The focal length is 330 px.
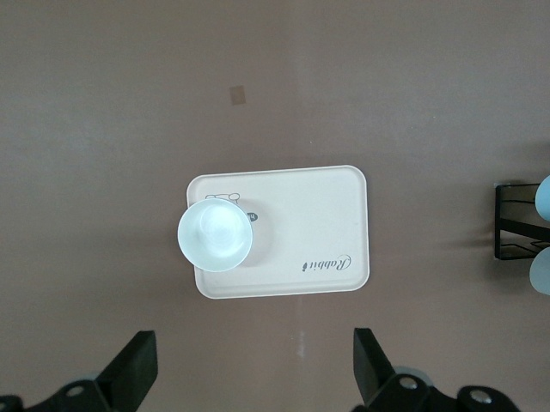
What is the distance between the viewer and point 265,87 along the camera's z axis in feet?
1.81

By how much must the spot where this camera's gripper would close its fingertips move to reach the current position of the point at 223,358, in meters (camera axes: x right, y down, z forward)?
(-0.092, 0.215, 0.454)

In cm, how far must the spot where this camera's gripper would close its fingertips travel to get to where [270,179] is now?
42.3

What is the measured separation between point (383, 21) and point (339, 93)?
5.27 inches

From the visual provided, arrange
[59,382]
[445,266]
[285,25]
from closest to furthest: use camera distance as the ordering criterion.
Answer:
[285,25], [445,266], [59,382]

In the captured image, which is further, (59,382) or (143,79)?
(59,382)

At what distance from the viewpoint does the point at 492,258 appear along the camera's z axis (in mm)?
585

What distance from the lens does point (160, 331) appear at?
24.14 inches

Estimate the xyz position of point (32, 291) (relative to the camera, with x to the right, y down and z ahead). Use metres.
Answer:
(-0.452, 0.151, 0.608)

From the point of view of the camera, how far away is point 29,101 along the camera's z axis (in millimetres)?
563

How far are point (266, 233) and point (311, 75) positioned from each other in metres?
0.28

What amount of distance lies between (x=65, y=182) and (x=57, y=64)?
19.7 centimetres

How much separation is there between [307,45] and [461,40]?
25.2 cm

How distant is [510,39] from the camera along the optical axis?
53.6cm

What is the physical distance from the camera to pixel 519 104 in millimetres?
549

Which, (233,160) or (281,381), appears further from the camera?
(281,381)

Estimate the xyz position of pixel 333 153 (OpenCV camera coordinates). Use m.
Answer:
(0.094, -0.096, 0.566)

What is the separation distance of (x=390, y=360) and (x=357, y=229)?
25.6 centimetres

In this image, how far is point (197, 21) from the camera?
0.54 meters

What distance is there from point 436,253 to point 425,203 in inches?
3.61

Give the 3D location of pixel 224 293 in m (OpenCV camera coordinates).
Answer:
(-0.095, 0.150, 0.599)

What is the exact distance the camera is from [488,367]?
24.03 inches

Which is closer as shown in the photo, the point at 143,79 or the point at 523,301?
the point at 143,79

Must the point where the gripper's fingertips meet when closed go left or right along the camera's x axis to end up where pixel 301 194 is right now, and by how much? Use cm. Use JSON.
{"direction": "right", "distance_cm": 5.1}

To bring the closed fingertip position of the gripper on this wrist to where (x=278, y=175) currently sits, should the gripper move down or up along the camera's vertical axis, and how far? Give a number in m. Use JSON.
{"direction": "up", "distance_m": 0.121}

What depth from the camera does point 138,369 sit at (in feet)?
0.43

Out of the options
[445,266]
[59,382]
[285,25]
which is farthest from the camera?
[59,382]
